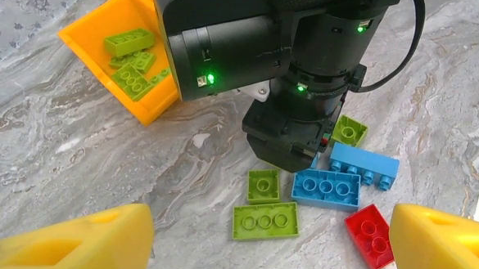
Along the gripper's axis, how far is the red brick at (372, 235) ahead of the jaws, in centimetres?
13.6

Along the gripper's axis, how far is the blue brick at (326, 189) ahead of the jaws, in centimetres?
17.8

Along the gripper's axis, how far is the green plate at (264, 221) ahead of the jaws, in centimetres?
16.5

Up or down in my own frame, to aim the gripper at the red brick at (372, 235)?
down

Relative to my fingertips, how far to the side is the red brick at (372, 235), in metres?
right by 0.092

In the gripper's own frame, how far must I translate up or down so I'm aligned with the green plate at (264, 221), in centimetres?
down by 17.0

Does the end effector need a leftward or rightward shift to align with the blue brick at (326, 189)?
right

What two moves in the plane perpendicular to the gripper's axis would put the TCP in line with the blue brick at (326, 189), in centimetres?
right by 5.6, down by 14.1

